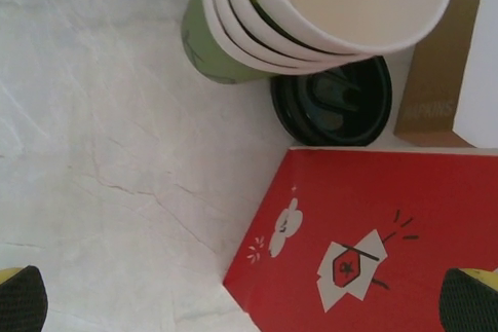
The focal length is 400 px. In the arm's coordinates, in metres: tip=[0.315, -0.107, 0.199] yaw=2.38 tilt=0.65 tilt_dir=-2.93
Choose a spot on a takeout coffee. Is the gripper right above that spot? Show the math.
Takeout coffee: at (333, 101)
Spot straight below the gripper: (133, 211)
Error right in the picture ≈ 0.135 m
Error up in the picture ≈ 0.074 m
Picture right, in the arm's axes = (cos(yaw), sin(yaw)) = (cos(2.38), sin(2.38)) = (-0.724, 0.690)
Picture up, in the arm's axes = (-sin(yaw), cos(yaw)) = (-0.690, -0.724)
Move = error right × picture right + error up × picture up = 0.135 × (-0.724, 0.690) + 0.074 × (-0.690, -0.724) = (-0.149, 0.040) m
Goal = tip + move = (0.315, -0.107) + (-0.149, 0.040) = (0.166, -0.067) m
Distance to move = √((-0.149)² + 0.040²) = 0.154 m
Lined up (within 0.02 m)? 0.154 ≥ 0.02, so no
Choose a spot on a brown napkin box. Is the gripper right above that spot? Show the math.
Brown napkin box: at (436, 85)
Spot straight below the gripper: (133, 211)
Error right in the picture ≈ 0.219 m
Error up in the picture ≈ 0.087 m
Picture right, in the arm's axes = (cos(yaw), sin(yaw)) = (cos(2.38), sin(2.38)) = (-0.724, 0.690)
Picture up, in the arm's axes = (-sin(yaw), cos(yaw)) = (-0.690, -0.724)
Move = error right × picture right + error up × picture up = 0.219 × (-0.724, 0.690) + 0.087 × (-0.690, -0.724) = (-0.219, 0.088) m
Goal = tip + move = (0.315, -0.107) + (-0.219, 0.088) = (0.096, -0.019) m
Distance to move = √((-0.219)² + 0.088²) = 0.236 m
Lined up (within 0.02 m)? 0.236 ≥ 0.02, so no
